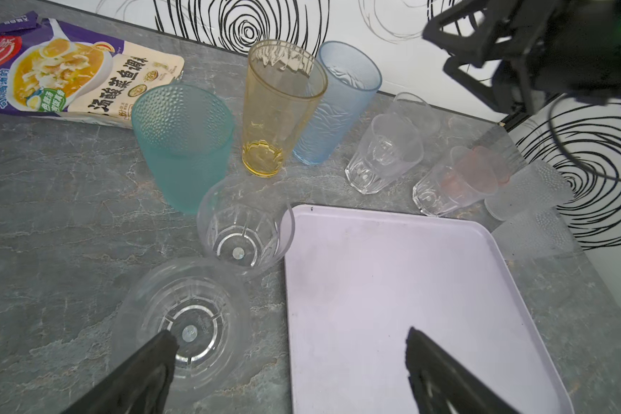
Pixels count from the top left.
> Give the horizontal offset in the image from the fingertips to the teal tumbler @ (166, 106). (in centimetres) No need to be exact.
Close to 11 centimetres to the left.
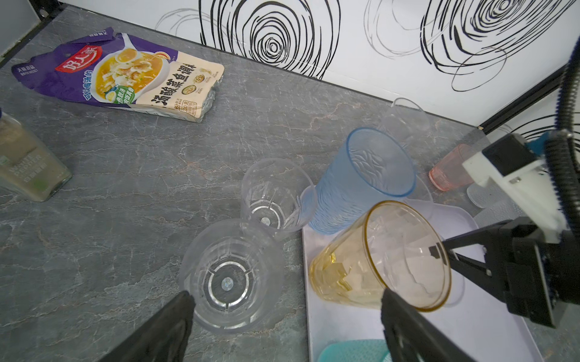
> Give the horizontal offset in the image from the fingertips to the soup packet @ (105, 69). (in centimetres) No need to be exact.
Close to 28 centimetres to the left.
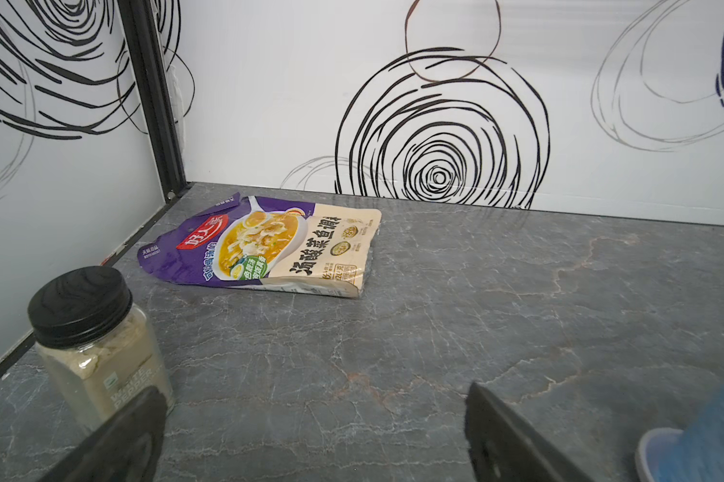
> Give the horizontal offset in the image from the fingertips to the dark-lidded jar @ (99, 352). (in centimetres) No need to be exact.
Close to 11 centimetres to the left.
